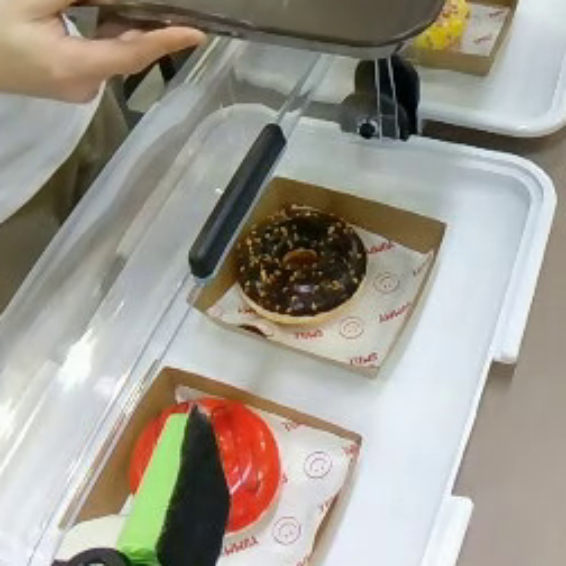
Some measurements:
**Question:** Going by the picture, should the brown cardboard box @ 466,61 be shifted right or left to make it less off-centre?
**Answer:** left

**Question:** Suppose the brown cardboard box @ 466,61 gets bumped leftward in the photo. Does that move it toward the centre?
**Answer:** yes

